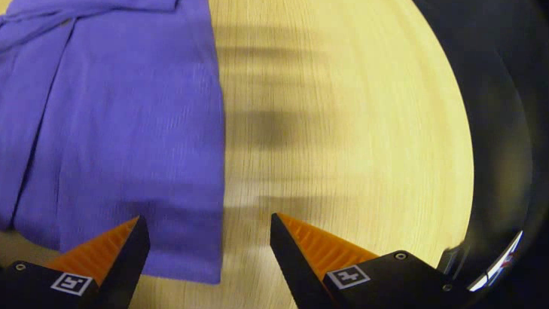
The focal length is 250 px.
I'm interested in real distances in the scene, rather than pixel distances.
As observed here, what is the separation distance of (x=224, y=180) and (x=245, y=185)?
17 millimetres

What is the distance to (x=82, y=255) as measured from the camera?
8.1 centimetres

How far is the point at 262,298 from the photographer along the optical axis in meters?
0.169

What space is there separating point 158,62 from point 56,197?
0.548 ft

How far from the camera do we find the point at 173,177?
0.168m

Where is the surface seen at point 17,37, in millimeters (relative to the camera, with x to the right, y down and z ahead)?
(-318, -167, 141)

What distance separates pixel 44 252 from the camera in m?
0.130

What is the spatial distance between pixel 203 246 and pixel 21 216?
6.83 inches

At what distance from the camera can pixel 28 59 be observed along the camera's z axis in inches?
5.81

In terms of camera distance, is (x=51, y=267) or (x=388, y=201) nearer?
(x=51, y=267)

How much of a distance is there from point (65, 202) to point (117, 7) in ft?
0.803

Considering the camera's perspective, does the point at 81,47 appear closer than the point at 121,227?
No

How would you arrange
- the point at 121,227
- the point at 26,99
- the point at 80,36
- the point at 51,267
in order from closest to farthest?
the point at 51,267 < the point at 121,227 < the point at 26,99 < the point at 80,36

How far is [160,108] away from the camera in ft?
0.577

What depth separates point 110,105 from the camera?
16.5 cm

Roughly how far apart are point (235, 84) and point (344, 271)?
7.12 inches

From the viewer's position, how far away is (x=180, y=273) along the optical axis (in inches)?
6.11

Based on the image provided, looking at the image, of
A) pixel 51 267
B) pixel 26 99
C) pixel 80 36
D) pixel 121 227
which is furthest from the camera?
pixel 80 36

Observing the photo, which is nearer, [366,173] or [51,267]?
[51,267]

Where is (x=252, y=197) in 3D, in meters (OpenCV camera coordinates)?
(-0.015, 0.038, 0.184)

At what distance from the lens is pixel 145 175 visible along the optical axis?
0.162m

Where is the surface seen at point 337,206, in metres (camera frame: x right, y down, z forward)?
(0.054, 0.049, 0.197)
